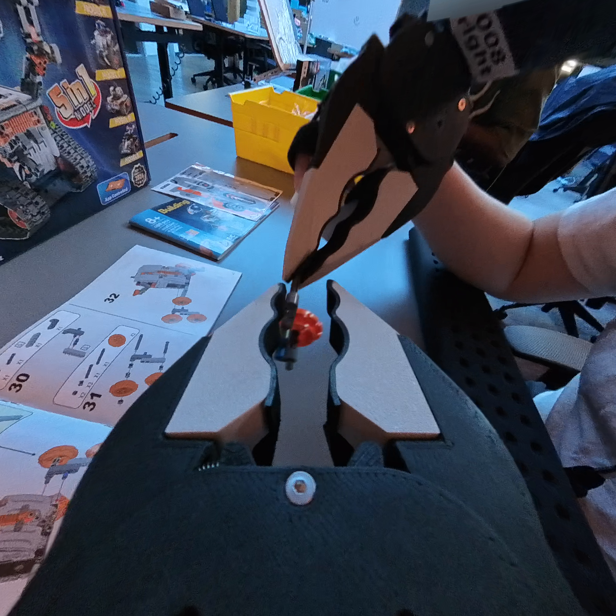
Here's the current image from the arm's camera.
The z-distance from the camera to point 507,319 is 1.549 metres.
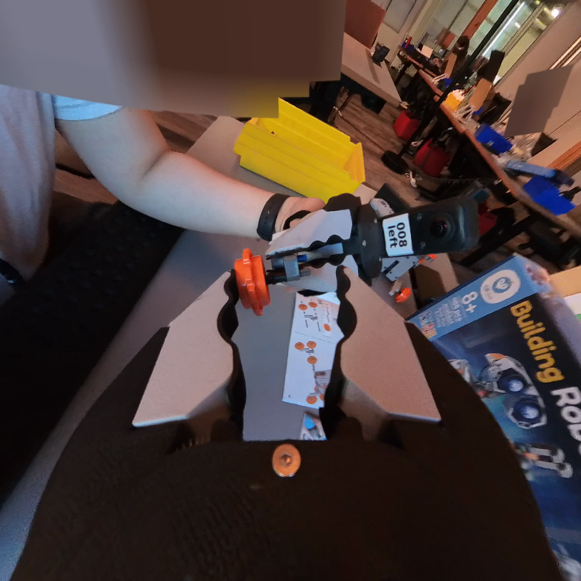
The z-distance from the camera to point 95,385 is 0.254 metres.
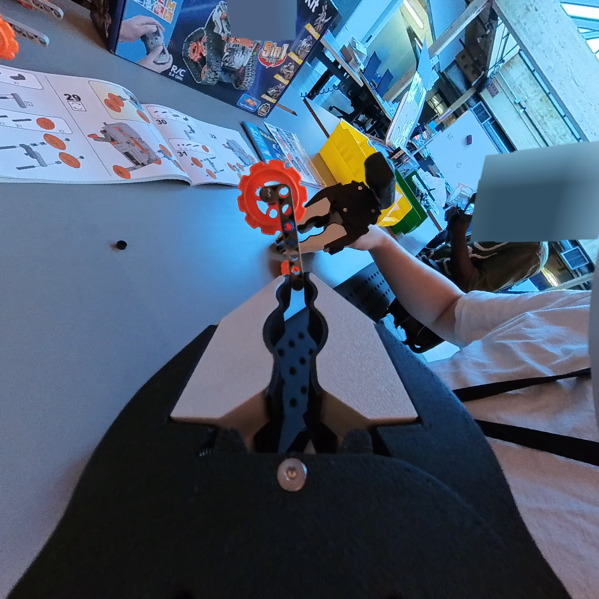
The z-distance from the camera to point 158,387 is 0.073 metres.
